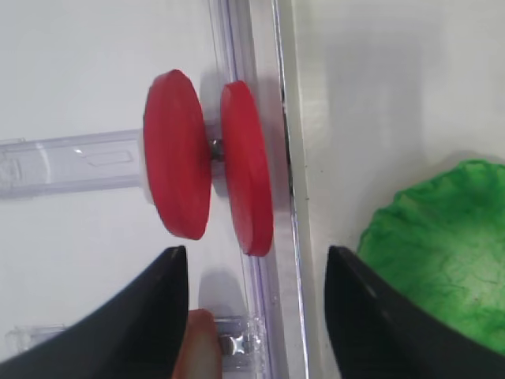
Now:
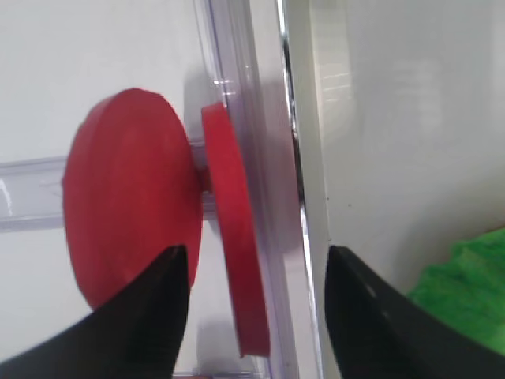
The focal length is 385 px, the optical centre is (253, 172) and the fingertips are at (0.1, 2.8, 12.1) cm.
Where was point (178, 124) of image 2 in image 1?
[199, 106]
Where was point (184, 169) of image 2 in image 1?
[200, 142]
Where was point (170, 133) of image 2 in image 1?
[194, 112]
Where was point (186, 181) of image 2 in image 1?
[201, 151]
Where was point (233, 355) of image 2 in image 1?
[228, 301]
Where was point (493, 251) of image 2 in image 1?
[422, 196]
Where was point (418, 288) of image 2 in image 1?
[371, 225]
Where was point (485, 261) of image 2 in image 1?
[418, 206]
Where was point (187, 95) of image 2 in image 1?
[202, 88]
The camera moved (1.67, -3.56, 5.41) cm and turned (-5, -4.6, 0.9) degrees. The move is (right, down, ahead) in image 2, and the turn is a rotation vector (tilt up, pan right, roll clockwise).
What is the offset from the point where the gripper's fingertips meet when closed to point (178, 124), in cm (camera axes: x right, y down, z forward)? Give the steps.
Match in image 1: (199, 106)
Lens distortion: small
With the camera's turn undone = (199, 106) rotated by (5, 4.6, -0.9) degrees = (228, 72)
Parallax in y = 72 - 124 = -52 px
Pixels from centre = 72 - 172 = -100 px
Depth = (focal length * move down - pixels from centre * move ahead) / parallax = (385 * (-3.56) - (-100) * 5.41) / (-52) = (-1370.6 - (-541)) / (-52) = -829.6 / (-52) = 16.0 cm
Right of the camera = (x - centre x) * depth / focal length = (178 - 253) * 16.0 / 385 = -3.1 cm
Down from the camera = (y - centre y) * depth / focal length = (124 - 172) * 16.0 / 385 = -2.0 cm
Offset = (right, down, depth) - fingertips = (-3.1, -2.0, 16.0) - (0.1, 2.8, 12.1) = (-3.2, -4.8, 3.9) cm
Is that point where the fingertips would close? no
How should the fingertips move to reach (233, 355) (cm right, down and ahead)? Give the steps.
Match in image 1: (228, 301)
Lens distortion: small
With the camera's turn undone = (228, 301) rotated by (5, 4.6, -0.9) degrees = (261, 265)
Parallax in y = 265 - 355 = -90 px
Pixels from centre = 265 - 172 = 93 px
Depth = (focal length * move down - pixels from centre * move ahead) / parallax = (385 * (-3.56) - 93 * 5.41) / (-90) = (-1370.6 - 503.13) / (-90) = -1873.73 / (-90) = 20.8 cm
Right of the camera = (x - centre x) * depth / focal length = (233 - 253) * 20.8 / 385 = -1.1 cm
Down from the camera = (y - centre y) * depth / focal length = (355 - 172) * 20.8 / 385 = 9.9 cm
Offset = (right, down, depth) - fingertips = (-1.1, 9.9, 20.8) - (0.1, 2.8, 12.1) = (-1.2, 7.1, 8.7) cm
Is that point where the fingertips would close? no
